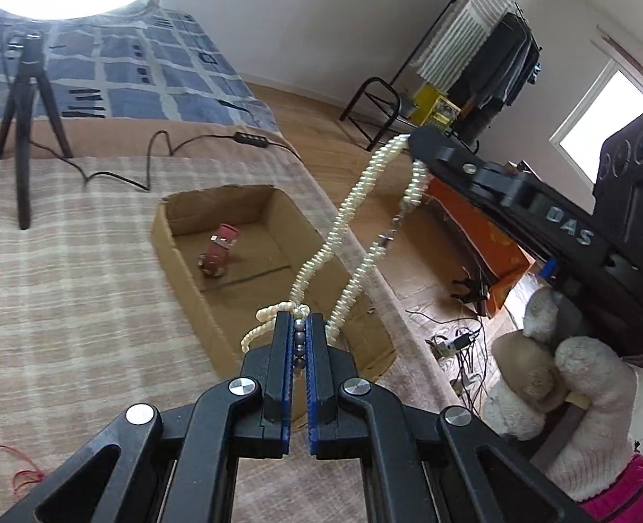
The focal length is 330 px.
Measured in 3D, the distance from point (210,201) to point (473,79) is 2.2 m.
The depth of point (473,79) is 1.8 m.
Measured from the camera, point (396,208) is 1.6 m away.
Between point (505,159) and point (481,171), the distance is 3.3 m.
